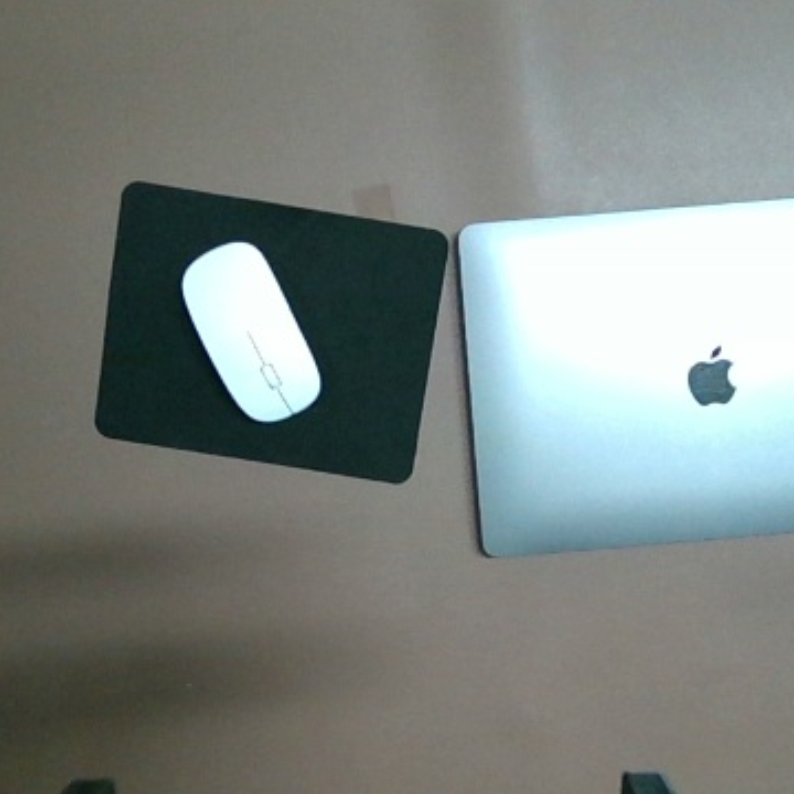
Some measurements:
From the camera's viewpoint, would 'go right of the laptop' be a good hint for finding the mouse?
Answer: no
To push the mouse closer to the laptop, which way in the camera image should the gripper shove it, right or left?
Answer: right
Could the robot's hand less easily wrap fully around the mouse than around the laptop?
Answer: no
